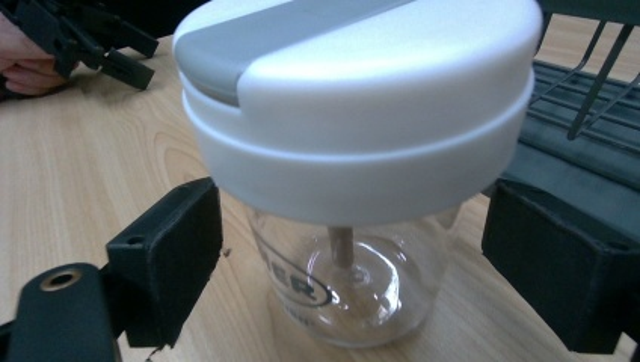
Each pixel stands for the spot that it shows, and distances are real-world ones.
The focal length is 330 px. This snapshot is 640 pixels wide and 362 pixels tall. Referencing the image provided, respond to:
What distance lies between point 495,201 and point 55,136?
32.8cm

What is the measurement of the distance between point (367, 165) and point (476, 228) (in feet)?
0.408

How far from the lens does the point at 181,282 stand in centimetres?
7.2

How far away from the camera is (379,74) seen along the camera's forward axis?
6.1cm

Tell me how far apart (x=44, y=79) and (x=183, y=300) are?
1.206 feet

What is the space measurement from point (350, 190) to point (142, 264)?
0.143 ft

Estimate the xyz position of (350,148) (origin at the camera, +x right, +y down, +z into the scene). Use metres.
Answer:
(0.006, -0.007, 0.067)

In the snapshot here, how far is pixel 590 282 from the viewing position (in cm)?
6.2

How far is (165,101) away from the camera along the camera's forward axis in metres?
0.304

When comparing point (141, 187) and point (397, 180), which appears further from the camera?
point (141, 187)

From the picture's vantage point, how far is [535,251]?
75mm

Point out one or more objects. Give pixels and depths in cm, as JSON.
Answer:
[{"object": "jar", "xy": [355, 151], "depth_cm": 6.7}]

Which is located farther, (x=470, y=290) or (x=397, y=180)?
(x=470, y=290)

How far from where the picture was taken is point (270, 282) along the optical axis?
153 millimetres

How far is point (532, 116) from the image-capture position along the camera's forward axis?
0.186 m

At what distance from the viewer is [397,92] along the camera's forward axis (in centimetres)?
6.1

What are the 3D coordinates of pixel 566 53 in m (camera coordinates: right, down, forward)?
(0.231, -0.119, 0.304)

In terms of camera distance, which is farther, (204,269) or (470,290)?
(470,290)
